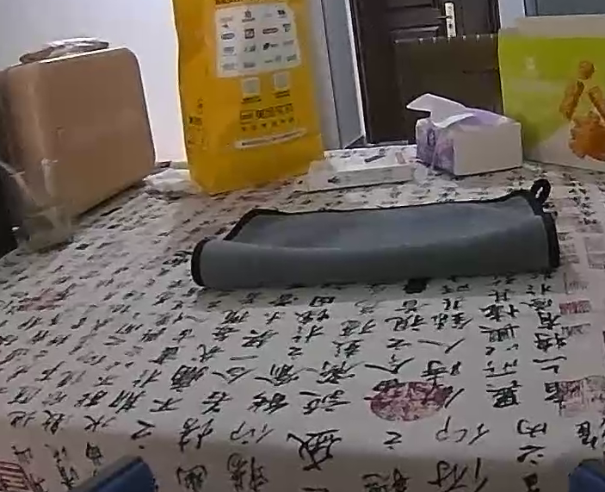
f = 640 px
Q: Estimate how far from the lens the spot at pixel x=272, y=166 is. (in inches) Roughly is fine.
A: 35 inches
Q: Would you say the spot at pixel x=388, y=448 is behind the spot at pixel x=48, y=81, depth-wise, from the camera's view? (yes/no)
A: no
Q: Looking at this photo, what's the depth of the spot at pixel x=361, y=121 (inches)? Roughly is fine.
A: 207 inches
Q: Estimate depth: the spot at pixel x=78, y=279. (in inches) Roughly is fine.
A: 24 inches
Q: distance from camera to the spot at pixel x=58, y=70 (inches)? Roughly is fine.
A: 32 inches
